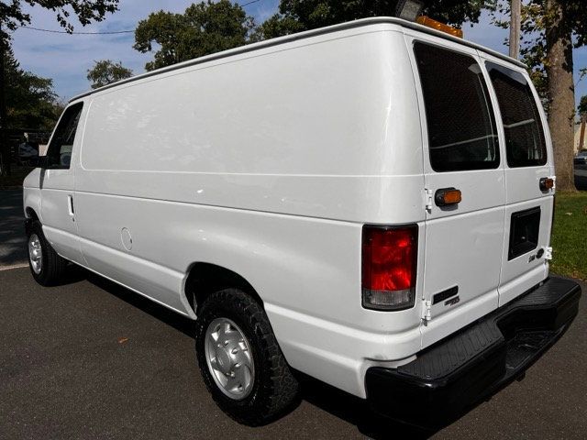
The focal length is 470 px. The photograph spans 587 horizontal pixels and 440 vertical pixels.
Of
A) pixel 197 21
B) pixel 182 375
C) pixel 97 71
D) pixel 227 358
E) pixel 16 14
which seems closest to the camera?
pixel 227 358

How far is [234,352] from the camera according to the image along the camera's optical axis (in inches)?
110

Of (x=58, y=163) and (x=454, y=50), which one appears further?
(x=58, y=163)

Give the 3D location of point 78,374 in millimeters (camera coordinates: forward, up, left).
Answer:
(3396, -1107, 1540)

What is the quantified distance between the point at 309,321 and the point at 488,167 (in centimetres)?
126

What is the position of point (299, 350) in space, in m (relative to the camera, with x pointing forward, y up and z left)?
(2.38, -0.66, -0.03)

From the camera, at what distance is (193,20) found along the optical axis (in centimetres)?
4462

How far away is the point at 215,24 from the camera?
4431 centimetres

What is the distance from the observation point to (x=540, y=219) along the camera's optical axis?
314 cm

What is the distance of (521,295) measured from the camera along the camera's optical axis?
303cm

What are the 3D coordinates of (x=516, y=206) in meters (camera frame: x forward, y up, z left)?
(2.79, 0.08, -1.31)

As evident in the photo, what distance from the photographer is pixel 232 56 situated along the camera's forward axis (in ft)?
9.09

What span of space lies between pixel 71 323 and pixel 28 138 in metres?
43.4

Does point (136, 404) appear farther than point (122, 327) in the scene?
No

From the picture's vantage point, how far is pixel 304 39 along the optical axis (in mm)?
2379

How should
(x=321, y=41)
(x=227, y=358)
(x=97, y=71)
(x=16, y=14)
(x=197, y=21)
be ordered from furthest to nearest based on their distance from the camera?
(x=97, y=71)
(x=197, y=21)
(x=16, y=14)
(x=227, y=358)
(x=321, y=41)

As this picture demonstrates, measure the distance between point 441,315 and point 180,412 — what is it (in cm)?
170

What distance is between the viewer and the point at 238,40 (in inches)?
1704

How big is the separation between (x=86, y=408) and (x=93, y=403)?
55 millimetres

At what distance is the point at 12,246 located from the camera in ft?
25.2

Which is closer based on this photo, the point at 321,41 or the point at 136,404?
the point at 321,41

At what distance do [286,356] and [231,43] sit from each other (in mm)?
42244

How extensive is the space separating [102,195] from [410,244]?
275 centimetres
